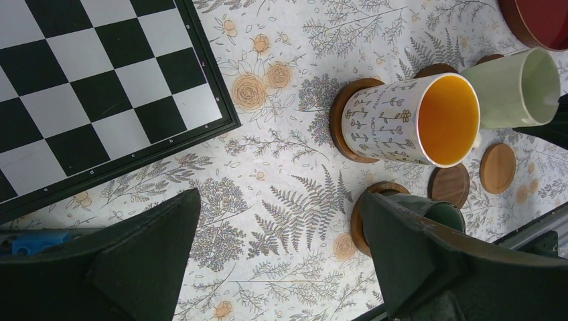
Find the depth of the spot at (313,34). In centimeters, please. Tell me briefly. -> 34.0 centimetres, roughly.
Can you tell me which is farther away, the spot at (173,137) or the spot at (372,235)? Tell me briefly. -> That's the spot at (173,137).
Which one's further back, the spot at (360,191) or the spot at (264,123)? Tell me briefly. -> The spot at (360,191) is farther.
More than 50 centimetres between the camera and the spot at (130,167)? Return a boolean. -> false
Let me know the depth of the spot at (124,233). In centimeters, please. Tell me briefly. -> Depth: 8.7 centimetres.
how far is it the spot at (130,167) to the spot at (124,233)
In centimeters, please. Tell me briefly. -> Close to 19.6 centimetres.
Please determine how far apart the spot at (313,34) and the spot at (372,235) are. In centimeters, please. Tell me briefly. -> About 27.7 centimetres apart.
